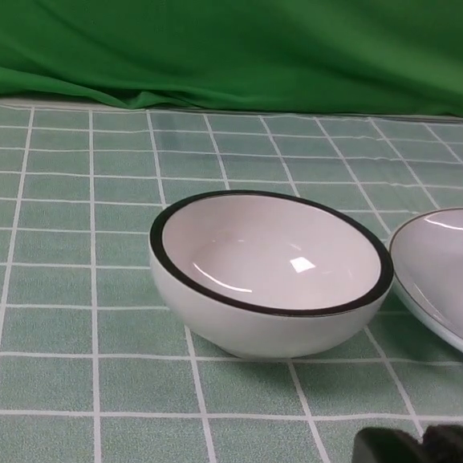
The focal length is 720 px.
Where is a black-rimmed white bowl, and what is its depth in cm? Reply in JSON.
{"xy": [269, 267], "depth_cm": 37.4}
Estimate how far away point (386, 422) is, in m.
0.322
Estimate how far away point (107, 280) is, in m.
0.398
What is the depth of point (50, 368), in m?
0.335
